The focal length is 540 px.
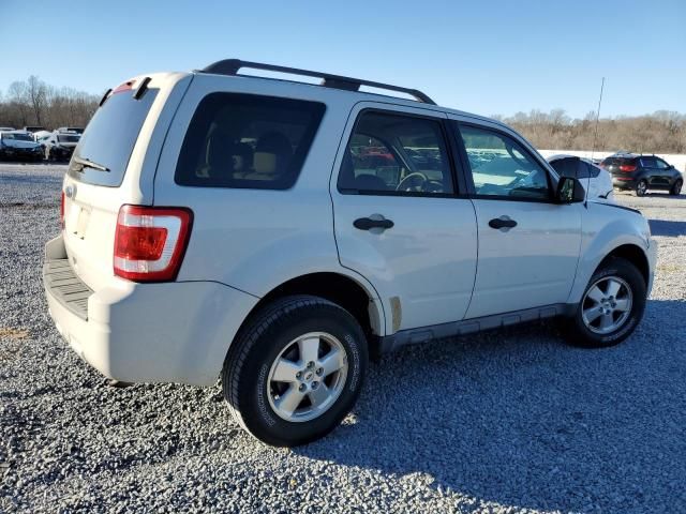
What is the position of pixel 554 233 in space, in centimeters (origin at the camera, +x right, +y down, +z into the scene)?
(156, -17, 400)

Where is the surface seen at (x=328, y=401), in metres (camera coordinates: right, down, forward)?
(-0.08, 0.80, 3.02)

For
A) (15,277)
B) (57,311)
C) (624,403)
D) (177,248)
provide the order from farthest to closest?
(15,277) > (624,403) > (57,311) > (177,248)

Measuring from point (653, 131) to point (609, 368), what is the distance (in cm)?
6831

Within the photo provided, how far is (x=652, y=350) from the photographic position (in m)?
4.64

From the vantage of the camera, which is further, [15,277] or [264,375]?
[15,277]

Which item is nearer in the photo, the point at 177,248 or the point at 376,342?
the point at 177,248

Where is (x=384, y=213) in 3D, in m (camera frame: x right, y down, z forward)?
(0.23, -0.25, 3.08)

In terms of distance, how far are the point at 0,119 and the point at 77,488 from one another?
88.8 m

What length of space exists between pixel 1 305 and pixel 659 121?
73.5 meters

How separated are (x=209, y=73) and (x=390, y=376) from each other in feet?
7.77

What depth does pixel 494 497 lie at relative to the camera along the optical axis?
258cm

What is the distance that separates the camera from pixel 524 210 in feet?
12.6

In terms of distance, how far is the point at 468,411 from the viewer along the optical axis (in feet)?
11.2

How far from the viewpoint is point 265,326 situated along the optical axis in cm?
271

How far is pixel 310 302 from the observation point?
286cm

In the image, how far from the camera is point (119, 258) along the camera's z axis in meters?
2.46

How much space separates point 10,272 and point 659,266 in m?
8.87

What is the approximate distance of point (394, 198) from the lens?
125 inches

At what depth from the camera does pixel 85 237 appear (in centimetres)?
285

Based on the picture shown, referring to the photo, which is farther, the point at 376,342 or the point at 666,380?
the point at 666,380

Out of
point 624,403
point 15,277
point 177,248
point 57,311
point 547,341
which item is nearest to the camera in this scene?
point 177,248

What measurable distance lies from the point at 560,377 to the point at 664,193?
2590cm
